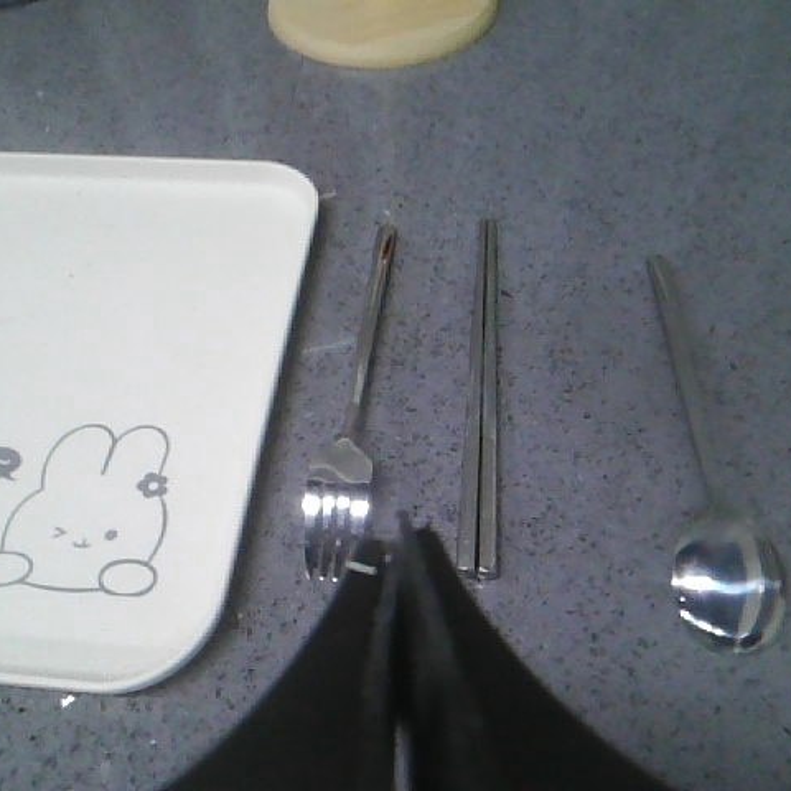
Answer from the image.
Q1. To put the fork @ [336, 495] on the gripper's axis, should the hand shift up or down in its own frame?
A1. Down

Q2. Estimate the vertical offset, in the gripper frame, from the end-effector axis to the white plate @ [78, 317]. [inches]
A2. Down by 1.3 inches

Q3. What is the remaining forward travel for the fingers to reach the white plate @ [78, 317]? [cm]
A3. 25.3 centimetres

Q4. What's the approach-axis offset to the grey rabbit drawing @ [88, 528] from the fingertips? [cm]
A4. 16.3 centimetres

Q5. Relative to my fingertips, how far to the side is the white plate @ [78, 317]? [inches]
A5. Left by 5.6 inches

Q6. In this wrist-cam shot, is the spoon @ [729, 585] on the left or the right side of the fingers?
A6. Right

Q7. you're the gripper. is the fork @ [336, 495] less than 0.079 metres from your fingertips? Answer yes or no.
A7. No

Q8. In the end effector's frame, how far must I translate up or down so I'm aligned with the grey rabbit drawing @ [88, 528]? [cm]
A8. Down by 8.7 centimetres

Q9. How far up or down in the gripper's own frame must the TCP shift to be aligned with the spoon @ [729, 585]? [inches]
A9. Down by 3.6 inches

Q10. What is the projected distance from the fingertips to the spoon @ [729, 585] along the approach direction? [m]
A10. 0.136 metres

